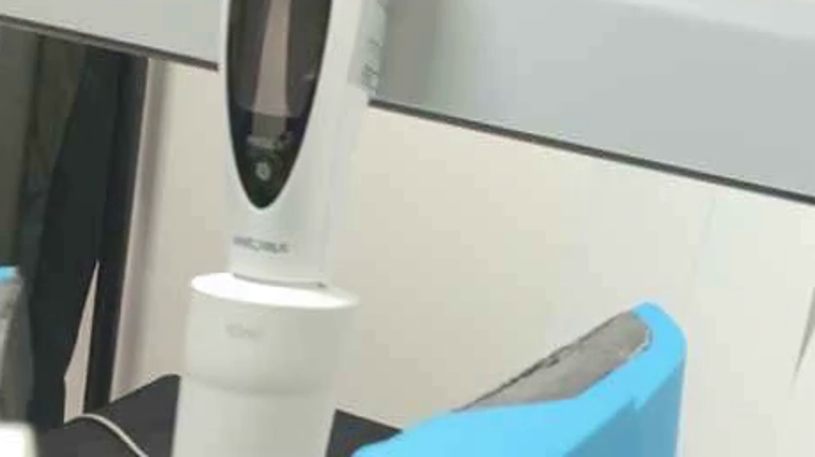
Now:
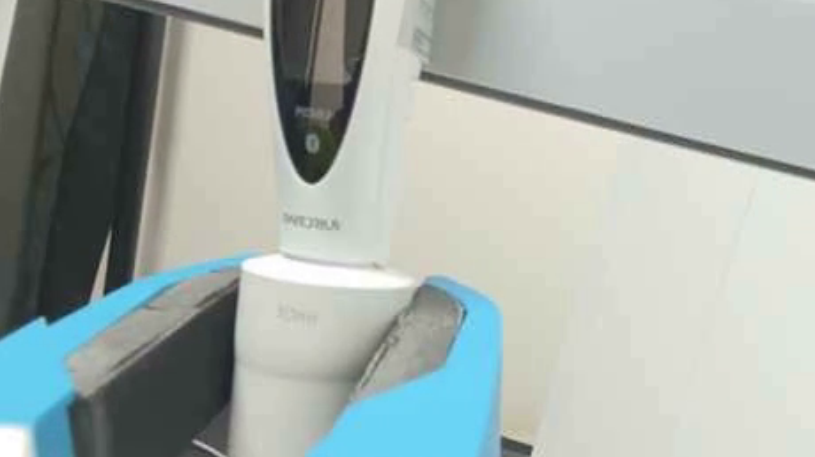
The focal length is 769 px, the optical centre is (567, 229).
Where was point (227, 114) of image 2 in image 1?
[211, 147]
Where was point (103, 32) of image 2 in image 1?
[86, 71]
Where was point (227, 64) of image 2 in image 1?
[210, 98]
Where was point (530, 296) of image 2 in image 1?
[516, 318]
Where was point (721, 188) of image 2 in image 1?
[686, 204]
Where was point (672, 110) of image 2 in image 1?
[616, 130]
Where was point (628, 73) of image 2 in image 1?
[573, 97]
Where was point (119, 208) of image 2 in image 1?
[104, 243]
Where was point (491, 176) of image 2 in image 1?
[474, 200]
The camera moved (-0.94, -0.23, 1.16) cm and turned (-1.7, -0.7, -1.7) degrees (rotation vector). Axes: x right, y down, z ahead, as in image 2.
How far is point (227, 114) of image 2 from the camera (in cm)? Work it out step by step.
Match in image 1: (211, 147)
Lens distortion: small
Without the rotation = (211, 147) rotated by (1.7, 0.7, 1.7) degrees = (224, 114)
Parallax in x = 224 - 227 = -3 px, too small to triangulate
Depth ≈ 105.6 cm
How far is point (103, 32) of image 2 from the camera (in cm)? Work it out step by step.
Match in image 1: (86, 71)
Lens distortion: too large to triangulate
Depth ≈ 105.5 cm
